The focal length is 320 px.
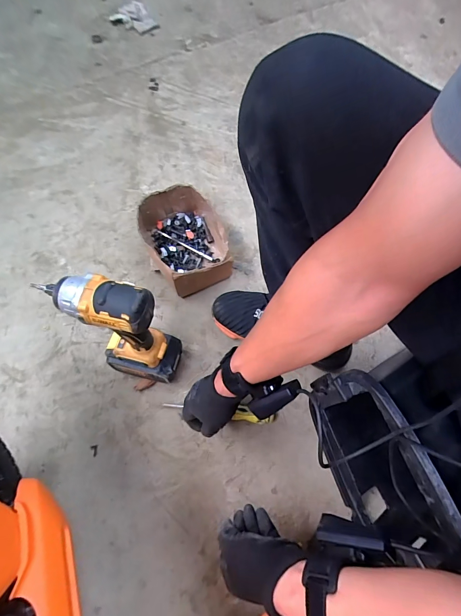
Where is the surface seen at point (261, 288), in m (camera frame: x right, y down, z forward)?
(0.067, -0.043, 0.677)

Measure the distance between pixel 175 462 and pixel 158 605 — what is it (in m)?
0.200

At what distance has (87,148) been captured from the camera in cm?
84.4

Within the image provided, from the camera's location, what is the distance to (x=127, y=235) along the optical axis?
2.420 ft

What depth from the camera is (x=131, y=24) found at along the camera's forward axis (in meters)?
1.027

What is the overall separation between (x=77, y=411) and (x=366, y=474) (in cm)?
52.6

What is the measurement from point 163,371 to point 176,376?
0.064 meters

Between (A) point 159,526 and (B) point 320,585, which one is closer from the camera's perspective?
(B) point 320,585

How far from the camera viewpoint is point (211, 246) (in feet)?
2.351

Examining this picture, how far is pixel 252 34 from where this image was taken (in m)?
1.011

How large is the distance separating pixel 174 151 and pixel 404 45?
81.0 cm

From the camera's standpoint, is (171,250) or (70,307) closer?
(70,307)

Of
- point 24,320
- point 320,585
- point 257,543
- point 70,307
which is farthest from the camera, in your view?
point 24,320

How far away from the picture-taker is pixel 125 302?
1.261 feet

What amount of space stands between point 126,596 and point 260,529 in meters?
0.265

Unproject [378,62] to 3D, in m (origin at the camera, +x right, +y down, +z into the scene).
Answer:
(0.112, -0.185, 0.239)

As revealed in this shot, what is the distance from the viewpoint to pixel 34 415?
601mm

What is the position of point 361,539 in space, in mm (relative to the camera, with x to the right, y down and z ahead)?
(126, 223, 305)

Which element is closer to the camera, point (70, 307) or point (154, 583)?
point (70, 307)

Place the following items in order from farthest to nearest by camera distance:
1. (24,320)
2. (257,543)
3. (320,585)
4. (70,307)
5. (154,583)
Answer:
(24,320) → (154,583) → (70,307) → (257,543) → (320,585)

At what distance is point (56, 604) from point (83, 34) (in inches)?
55.99

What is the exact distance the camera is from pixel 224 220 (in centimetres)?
73.3

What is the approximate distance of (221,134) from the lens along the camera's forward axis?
85.1 centimetres
